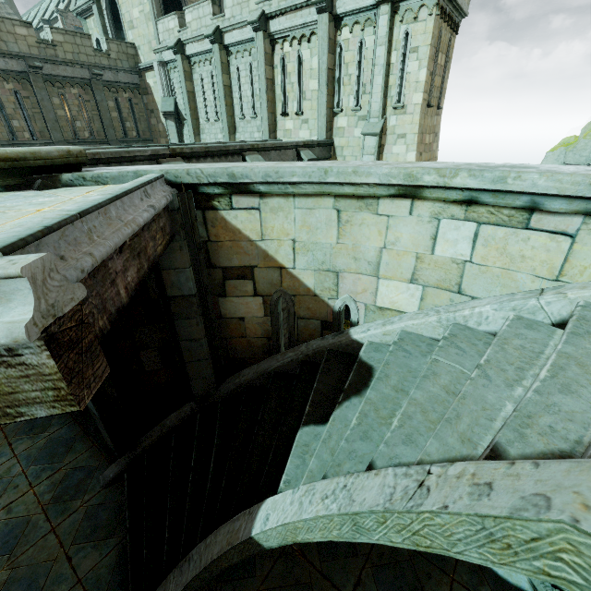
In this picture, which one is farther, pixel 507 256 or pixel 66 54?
pixel 66 54

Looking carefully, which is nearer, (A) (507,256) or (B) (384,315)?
(A) (507,256)

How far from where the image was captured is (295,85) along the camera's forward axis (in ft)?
48.4

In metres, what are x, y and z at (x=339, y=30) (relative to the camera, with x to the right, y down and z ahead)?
(1.87, -11.31, 12.59)

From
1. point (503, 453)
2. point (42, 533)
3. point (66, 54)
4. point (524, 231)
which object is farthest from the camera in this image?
point (66, 54)

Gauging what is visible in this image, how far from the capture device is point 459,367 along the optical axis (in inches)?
96.8

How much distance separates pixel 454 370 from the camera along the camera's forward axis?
7.93 feet

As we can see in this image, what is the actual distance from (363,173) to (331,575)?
4.89 m

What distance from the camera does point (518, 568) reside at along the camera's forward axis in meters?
0.79

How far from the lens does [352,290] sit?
3988mm

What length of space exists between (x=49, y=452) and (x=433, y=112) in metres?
17.4

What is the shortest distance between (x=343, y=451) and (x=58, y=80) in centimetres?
2539

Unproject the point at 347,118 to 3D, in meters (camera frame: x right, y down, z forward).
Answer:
(2.45, -8.30, 13.88)

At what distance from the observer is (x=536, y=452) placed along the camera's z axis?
1209mm

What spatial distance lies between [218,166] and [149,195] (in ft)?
3.47

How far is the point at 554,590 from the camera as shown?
3.47 meters

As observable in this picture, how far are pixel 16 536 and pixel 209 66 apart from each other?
21424 mm

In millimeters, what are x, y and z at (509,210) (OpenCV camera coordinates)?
(1984, -793, 2742)

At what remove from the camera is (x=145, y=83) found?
68.8 ft

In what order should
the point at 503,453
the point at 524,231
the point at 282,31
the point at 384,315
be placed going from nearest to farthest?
the point at 503,453 < the point at 524,231 < the point at 384,315 < the point at 282,31

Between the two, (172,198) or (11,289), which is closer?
(11,289)

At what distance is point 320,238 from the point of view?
12.4ft

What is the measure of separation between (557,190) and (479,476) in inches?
98.4
